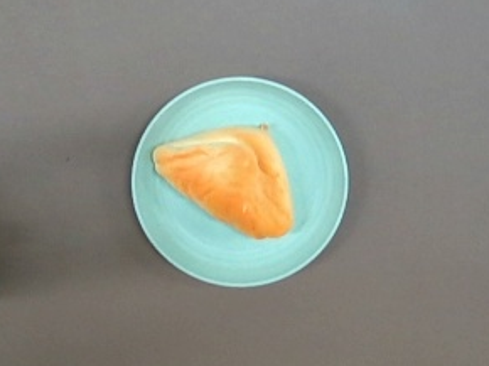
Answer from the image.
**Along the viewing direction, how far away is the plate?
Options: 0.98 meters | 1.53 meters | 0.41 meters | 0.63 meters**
0.63 meters

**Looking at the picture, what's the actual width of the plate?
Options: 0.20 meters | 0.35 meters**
0.20 meters

